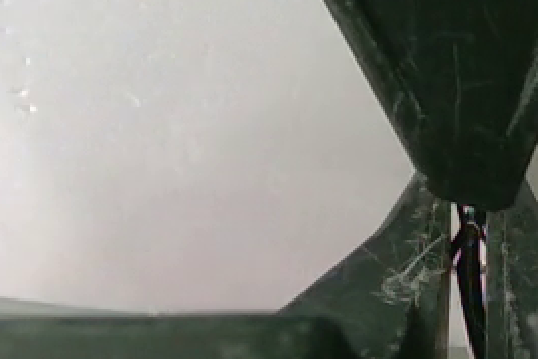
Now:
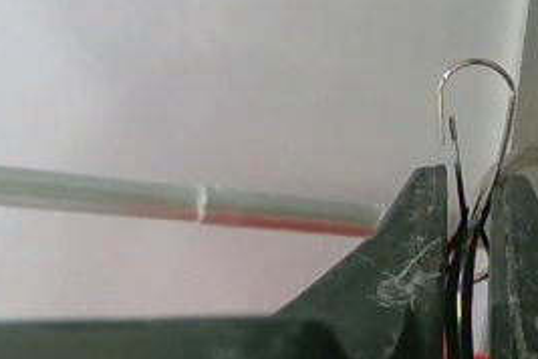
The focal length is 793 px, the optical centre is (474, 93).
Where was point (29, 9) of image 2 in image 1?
[9, 140]
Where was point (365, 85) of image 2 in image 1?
[344, 216]
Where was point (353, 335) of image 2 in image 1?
on the gripper
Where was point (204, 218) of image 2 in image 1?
hidden
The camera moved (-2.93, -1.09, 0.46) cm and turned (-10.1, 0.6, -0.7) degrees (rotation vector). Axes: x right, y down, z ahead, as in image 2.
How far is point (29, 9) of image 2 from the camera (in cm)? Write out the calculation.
In image 1: (9, 140)
Lens distortion: too large to triangulate
Estimated depth ≈ 62.1 cm
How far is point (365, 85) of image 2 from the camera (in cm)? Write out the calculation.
In image 1: (344, 216)
Lens distortion: small
With the camera's turn undone = (344, 216) rotated by (10.1, -0.6, 0.7) degrees = (336, 74)
Parallax in x = 336 - 365 = -29 px
Pixels from centre = 336 - 474 = -138 px
Depth = (focal length * move right - pixels from centre * move ahead) / parallax = (793 * (-2.93) - (-138) * 0.46) / (-29) = (-2323.49 - (-63.48)) / (-29) = -2260.01 / (-29) = 77.9 cm
